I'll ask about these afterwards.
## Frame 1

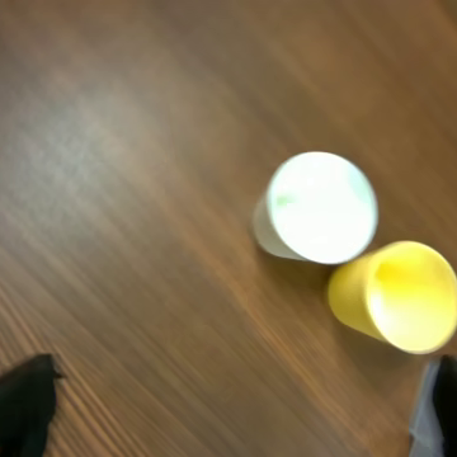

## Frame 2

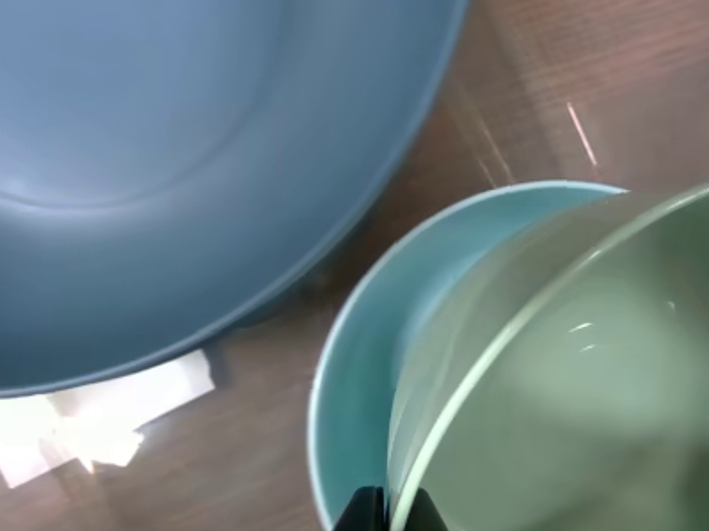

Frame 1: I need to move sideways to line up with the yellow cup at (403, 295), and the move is 12.8 cm right.
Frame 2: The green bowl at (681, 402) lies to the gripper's right.
